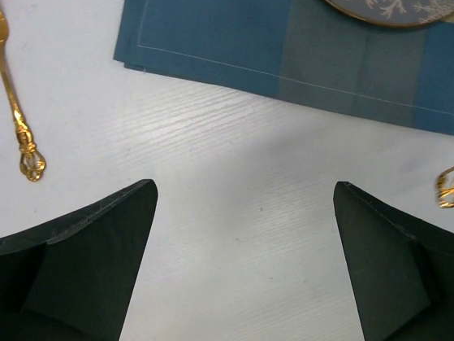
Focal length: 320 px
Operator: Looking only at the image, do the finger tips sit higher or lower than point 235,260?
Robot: Higher
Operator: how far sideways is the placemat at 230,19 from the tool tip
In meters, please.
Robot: 0.021 left
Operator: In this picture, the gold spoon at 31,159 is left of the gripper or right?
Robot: left
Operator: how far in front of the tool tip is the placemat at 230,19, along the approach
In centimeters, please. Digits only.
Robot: 20.9
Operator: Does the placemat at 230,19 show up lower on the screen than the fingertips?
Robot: Nope
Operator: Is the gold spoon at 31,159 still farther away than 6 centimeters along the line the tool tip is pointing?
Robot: Yep
